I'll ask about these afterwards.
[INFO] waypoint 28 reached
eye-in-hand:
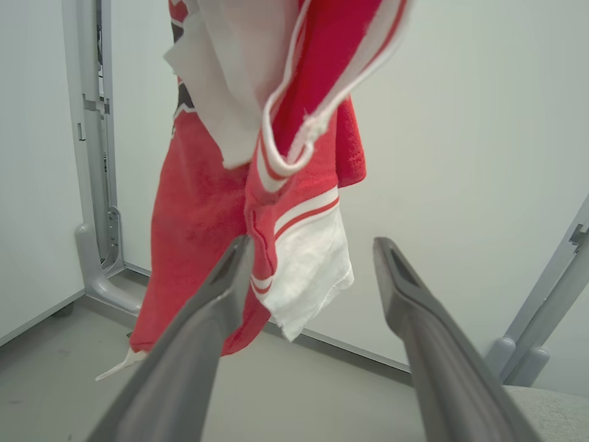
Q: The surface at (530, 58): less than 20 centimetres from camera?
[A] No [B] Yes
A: [A] No
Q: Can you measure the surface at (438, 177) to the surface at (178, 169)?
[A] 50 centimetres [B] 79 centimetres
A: [A] 50 centimetres
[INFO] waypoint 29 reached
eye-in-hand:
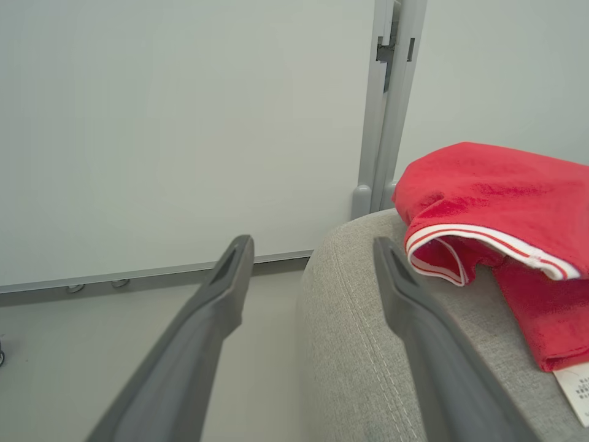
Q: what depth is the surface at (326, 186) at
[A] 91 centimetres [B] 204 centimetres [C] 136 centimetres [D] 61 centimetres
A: [D] 61 centimetres
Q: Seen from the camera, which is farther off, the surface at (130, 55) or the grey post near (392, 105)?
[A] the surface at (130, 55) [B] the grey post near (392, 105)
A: [B] the grey post near (392, 105)
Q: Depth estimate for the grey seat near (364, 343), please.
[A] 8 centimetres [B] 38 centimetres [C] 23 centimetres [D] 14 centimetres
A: [C] 23 centimetres
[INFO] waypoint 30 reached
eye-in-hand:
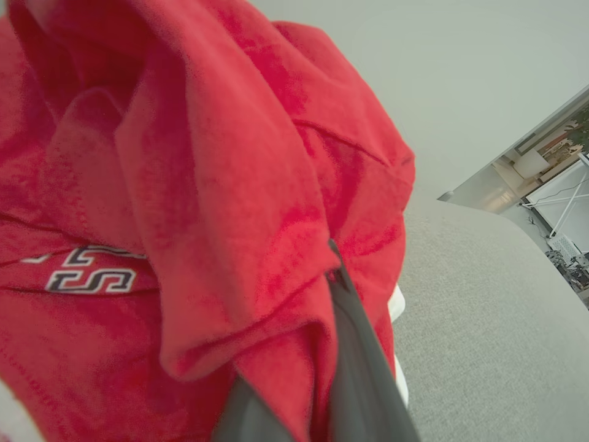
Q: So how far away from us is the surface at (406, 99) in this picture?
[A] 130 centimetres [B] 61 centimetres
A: [B] 61 centimetres
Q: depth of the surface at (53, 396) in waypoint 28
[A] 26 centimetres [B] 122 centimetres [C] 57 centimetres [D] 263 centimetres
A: [C] 57 centimetres
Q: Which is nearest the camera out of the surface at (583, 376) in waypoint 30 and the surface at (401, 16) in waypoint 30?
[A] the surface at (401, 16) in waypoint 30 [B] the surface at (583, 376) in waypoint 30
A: [B] the surface at (583, 376) in waypoint 30
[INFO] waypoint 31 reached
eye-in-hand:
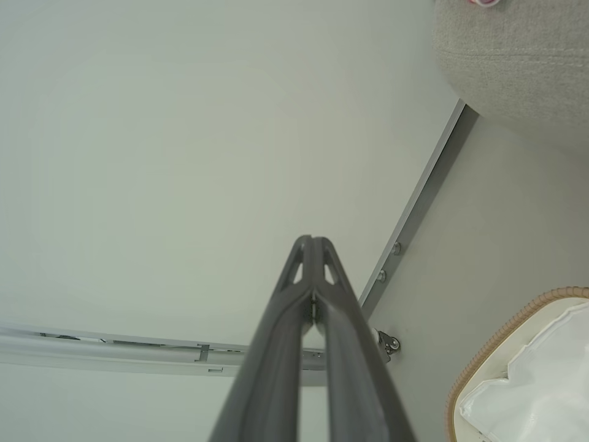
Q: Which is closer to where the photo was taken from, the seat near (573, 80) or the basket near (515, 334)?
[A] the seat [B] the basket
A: [A] the seat
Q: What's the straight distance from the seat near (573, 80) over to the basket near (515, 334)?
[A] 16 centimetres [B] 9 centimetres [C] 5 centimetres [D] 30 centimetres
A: [D] 30 centimetres
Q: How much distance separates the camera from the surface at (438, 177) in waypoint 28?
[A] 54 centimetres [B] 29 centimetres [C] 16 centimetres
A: [A] 54 centimetres
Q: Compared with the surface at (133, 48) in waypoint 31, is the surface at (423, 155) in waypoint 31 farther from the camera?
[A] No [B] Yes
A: [B] Yes
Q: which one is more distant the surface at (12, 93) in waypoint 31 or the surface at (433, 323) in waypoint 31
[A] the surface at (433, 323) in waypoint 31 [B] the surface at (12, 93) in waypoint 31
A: [A] the surface at (433, 323) in waypoint 31
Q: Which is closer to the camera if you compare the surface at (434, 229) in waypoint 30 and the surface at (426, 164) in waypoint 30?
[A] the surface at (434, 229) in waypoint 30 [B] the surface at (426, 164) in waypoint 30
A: [A] the surface at (434, 229) in waypoint 30
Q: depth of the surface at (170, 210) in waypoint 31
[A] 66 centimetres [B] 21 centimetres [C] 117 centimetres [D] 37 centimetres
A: [A] 66 centimetres
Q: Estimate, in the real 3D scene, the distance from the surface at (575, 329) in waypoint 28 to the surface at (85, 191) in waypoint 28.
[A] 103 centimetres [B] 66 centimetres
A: [A] 103 centimetres
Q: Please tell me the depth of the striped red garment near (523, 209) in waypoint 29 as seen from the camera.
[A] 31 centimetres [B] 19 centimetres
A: [B] 19 centimetres
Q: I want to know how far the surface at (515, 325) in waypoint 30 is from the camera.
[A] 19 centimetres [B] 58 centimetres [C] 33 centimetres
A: [C] 33 centimetres
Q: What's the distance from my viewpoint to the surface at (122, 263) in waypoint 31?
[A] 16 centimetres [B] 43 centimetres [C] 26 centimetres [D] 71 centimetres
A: [D] 71 centimetres
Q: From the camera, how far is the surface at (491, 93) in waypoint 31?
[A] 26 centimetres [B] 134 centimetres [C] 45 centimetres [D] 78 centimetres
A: [A] 26 centimetres
